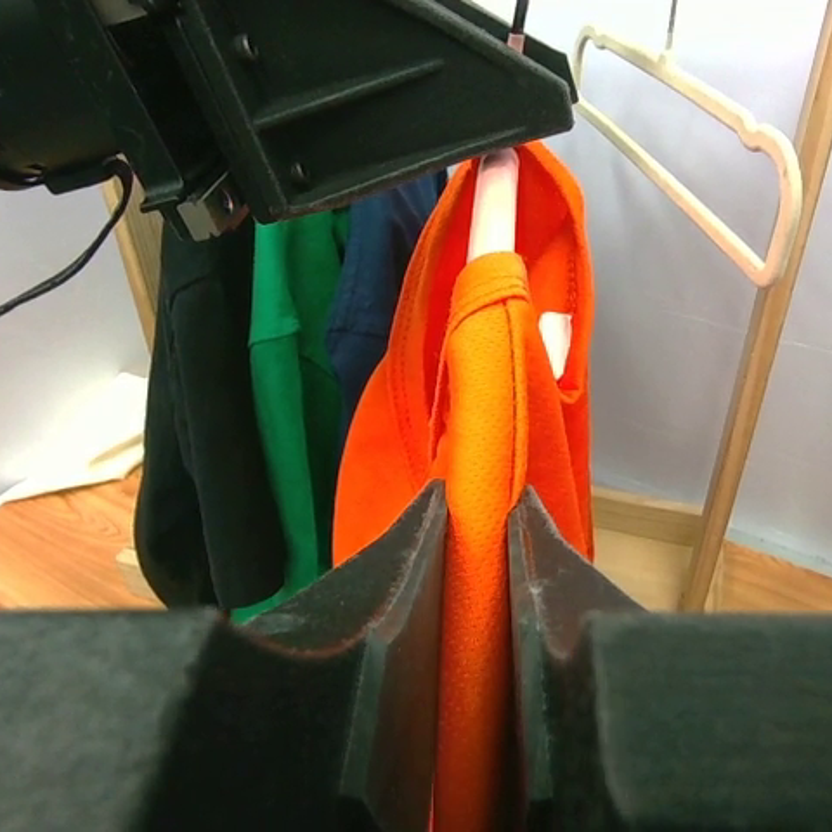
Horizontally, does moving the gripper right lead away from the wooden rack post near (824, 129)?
no
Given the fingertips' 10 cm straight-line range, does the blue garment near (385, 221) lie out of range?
yes
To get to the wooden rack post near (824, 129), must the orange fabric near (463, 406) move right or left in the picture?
right
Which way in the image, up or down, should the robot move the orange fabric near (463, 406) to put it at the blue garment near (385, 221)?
up
